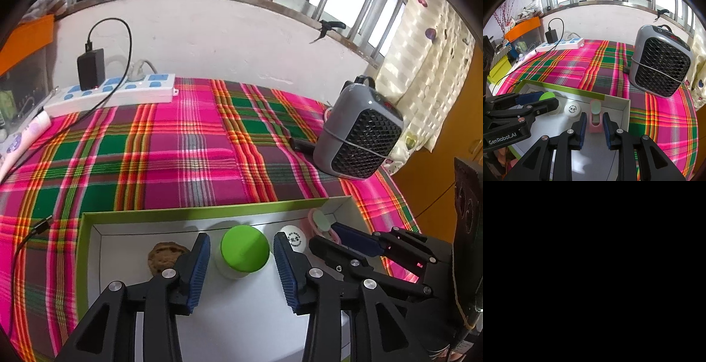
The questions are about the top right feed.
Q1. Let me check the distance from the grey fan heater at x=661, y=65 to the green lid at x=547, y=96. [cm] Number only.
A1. 19.3

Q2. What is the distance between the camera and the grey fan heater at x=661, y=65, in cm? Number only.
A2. 10.0

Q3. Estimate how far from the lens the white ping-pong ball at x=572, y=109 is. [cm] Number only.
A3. 12.6

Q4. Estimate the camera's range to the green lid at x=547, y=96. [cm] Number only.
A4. 12.9

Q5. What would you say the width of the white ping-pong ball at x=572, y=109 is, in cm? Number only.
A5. 2.7

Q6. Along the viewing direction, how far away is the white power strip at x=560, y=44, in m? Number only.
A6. 0.291

